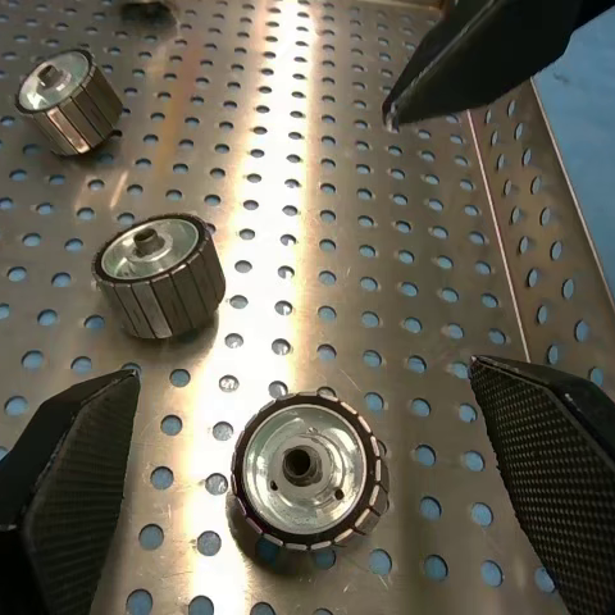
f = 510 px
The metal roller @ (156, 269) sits 13.5 cm from the camera.
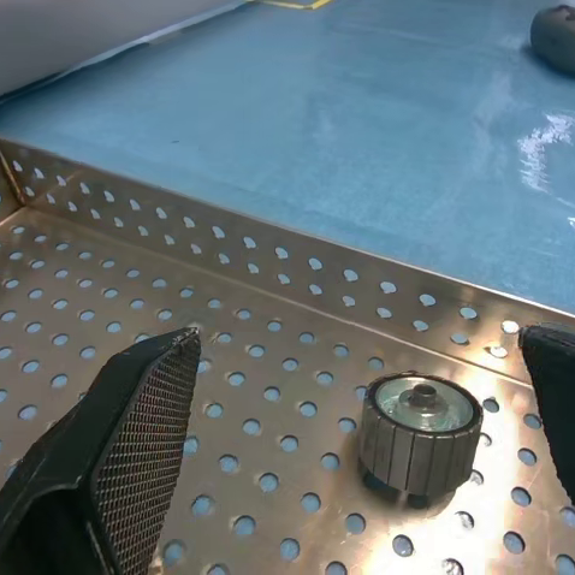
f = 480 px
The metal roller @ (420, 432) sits 14.2 cm from the camera.
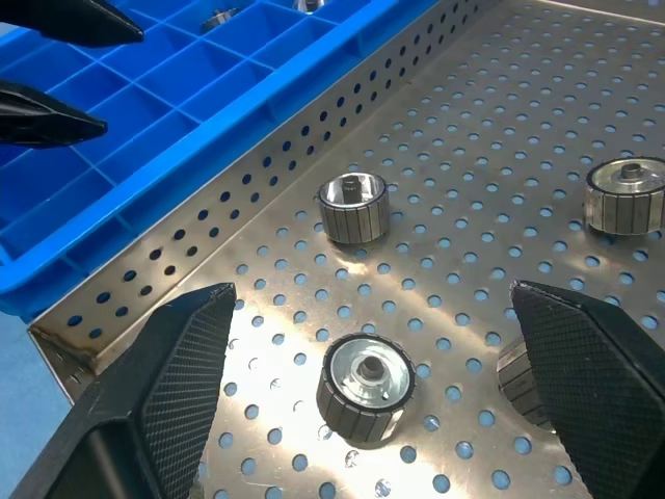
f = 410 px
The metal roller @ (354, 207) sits 21.8 cm from the camera.
